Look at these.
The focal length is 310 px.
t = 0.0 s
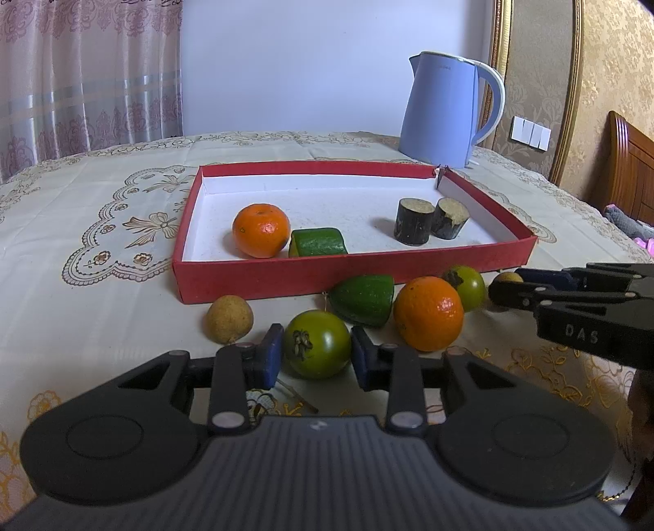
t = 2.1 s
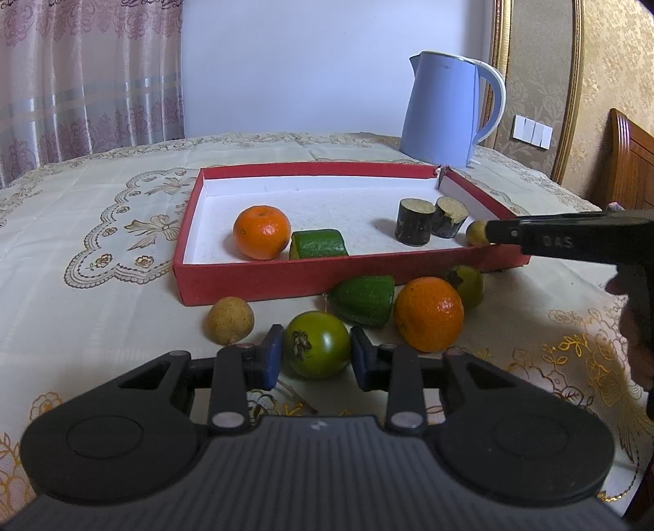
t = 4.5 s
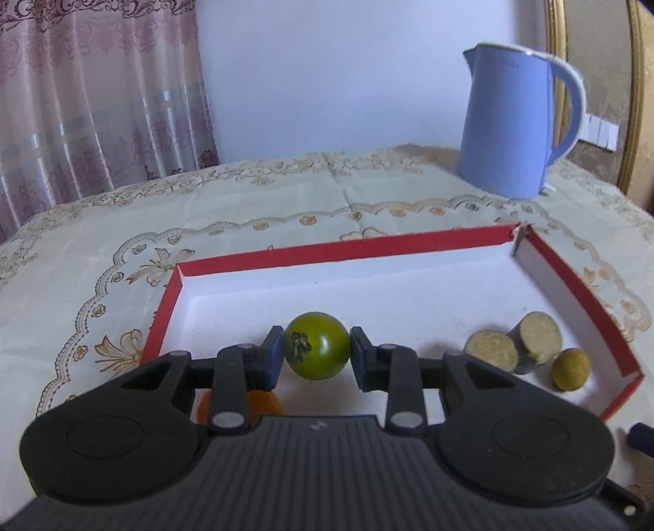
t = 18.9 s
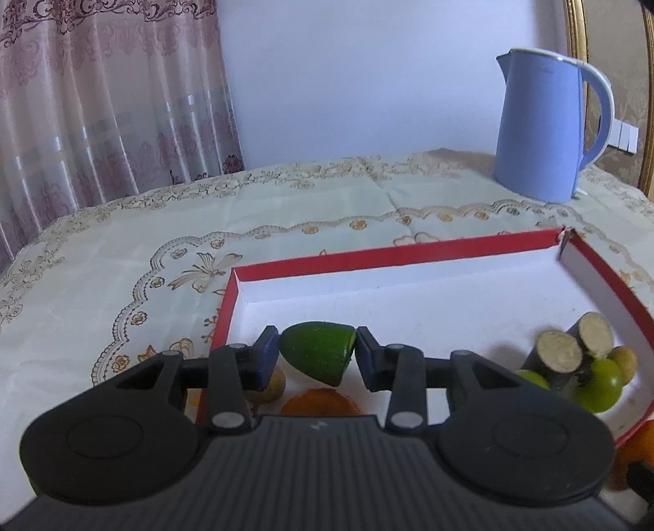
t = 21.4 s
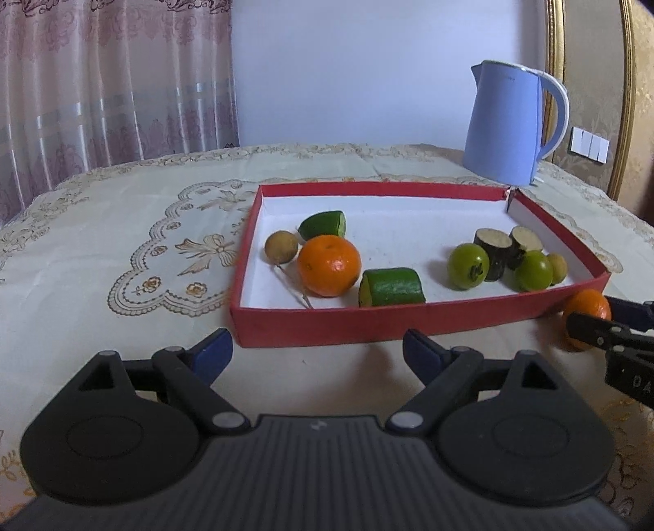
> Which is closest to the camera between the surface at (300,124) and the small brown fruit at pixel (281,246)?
Going with the small brown fruit at pixel (281,246).
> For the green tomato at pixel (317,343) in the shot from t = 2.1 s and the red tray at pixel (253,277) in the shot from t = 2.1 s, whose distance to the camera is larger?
The red tray lies farther out.
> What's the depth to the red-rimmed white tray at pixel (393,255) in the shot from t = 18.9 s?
That's 231 millimeters.
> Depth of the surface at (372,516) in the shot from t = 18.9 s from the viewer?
I'd say 35 millimeters.
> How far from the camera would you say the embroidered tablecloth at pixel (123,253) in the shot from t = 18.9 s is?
It's 334 millimeters away.
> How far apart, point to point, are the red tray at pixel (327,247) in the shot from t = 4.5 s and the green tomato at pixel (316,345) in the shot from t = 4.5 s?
Best guess: 117 millimeters.
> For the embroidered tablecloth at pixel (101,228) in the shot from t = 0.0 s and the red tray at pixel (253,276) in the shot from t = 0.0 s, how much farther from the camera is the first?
It's 74 millimeters deeper.
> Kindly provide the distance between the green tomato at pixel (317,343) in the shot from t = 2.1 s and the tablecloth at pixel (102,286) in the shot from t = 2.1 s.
It's about 176 millimeters.
